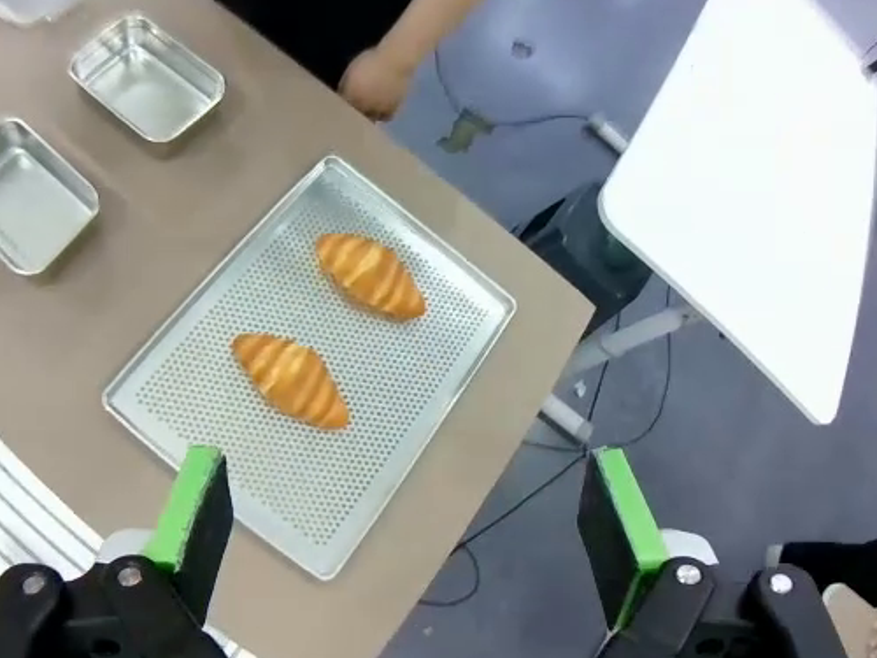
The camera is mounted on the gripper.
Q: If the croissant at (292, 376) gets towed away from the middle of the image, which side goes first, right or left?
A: left
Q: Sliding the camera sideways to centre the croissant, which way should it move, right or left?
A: left
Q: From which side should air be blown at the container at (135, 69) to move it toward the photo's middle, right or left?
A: left
